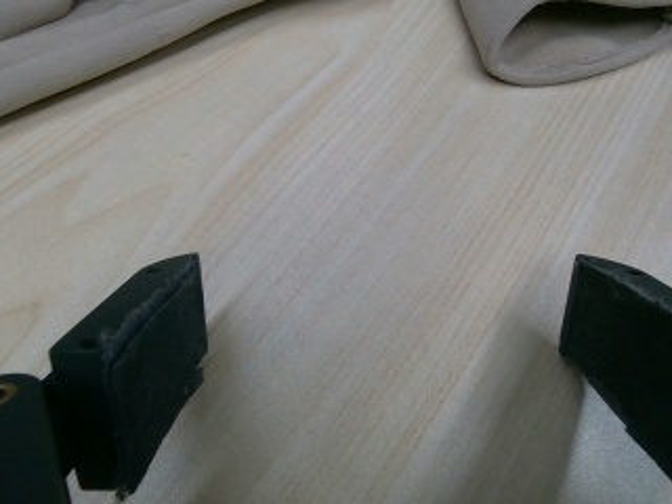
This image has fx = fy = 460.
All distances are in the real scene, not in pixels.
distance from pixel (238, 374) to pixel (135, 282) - 0.036 meters.
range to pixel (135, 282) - 0.078 meters.
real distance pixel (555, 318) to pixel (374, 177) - 0.059 meters.
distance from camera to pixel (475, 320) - 0.108 meters.
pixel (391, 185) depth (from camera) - 0.126 meters.
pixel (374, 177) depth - 0.128 meters.
